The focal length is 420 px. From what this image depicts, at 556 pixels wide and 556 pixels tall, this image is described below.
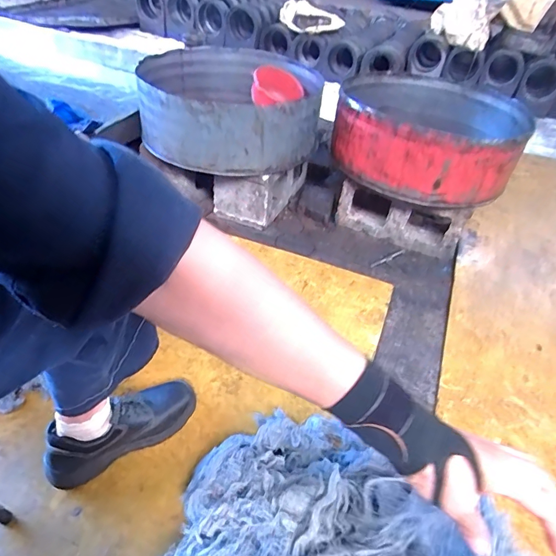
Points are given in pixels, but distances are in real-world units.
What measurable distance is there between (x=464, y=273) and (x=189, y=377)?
2.730 ft

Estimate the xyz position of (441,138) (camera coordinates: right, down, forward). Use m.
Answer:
(0.391, -0.333, 1.006)

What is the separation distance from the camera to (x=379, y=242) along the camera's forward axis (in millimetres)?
1297

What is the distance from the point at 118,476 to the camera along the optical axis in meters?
0.72

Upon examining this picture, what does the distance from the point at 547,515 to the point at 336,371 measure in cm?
20.1

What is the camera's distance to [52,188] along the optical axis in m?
0.22

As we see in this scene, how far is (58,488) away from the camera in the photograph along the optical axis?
68.8 cm

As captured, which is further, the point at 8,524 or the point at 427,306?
the point at 427,306

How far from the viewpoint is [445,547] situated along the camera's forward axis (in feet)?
1.34

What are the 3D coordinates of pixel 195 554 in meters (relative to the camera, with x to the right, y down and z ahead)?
(-0.115, 0.387, 0.576)

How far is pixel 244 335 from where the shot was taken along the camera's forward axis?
0.941 feet

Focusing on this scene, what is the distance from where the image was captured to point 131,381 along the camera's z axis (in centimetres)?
85.3

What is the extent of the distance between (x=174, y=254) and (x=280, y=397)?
0.69 meters

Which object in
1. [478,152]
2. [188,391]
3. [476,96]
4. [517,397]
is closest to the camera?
[188,391]

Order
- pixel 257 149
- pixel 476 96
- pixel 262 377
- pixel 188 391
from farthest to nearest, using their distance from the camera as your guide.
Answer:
pixel 476 96, pixel 257 149, pixel 188 391, pixel 262 377

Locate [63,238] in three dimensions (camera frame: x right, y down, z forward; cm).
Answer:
(-11.4, -2.1, 22.4)

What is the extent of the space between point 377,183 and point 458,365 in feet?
1.71

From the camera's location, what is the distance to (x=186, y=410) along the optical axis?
31.50 inches

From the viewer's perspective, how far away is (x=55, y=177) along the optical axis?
219mm

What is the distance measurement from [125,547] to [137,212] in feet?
2.05

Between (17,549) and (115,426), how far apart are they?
21.7 cm

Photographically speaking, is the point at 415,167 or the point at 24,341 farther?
the point at 415,167

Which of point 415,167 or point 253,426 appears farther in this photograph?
point 415,167
